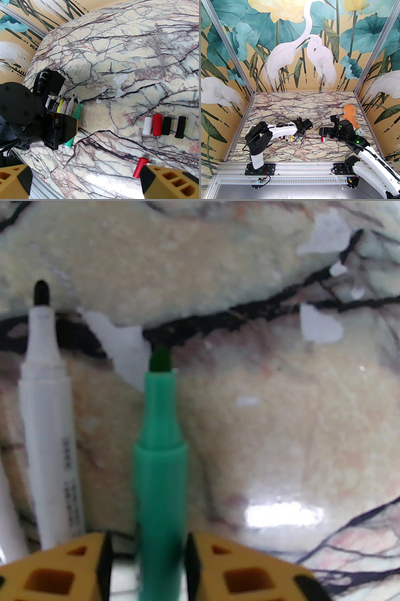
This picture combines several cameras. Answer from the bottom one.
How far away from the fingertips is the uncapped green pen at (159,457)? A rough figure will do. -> 1 in
